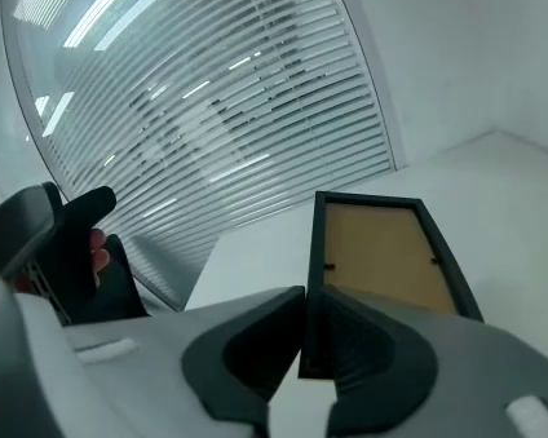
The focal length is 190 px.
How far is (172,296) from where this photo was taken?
86.8 cm

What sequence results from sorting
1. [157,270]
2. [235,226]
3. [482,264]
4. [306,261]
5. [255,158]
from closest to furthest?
[482,264] < [306,261] < [255,158] < [235,226] < [157,270]

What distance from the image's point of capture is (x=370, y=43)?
24.8 cm

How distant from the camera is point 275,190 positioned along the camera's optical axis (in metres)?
0.489

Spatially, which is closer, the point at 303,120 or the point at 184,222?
the point at 303,120

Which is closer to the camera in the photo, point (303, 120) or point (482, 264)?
point (482, 264)

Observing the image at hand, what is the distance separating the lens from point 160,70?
35.1 centimetres

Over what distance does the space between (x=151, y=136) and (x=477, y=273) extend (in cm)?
68.7

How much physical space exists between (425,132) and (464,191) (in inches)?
7.21

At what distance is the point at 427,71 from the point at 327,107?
0.768 ft

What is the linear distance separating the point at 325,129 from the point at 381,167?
167mm

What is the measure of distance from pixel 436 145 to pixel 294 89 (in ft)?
1.175

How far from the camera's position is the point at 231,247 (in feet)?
1.624

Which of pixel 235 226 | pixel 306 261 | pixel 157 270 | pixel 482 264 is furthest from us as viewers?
pixel 157 270

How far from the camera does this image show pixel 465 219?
20.4 cm

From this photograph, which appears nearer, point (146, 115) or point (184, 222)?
point (146, 115)

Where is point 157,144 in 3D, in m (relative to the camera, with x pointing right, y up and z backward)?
(-0.309, 0.181, -0.461)

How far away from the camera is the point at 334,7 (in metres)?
0.232

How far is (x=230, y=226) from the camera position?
0.577 meters

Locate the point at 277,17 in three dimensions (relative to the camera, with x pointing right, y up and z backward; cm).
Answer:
(-1.5, 39.0, -26.6)

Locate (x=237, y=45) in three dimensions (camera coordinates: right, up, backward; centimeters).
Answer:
(-9.2, 34.4, -31.0)

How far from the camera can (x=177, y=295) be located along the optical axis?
853 millimetres

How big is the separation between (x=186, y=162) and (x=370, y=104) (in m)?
0.462
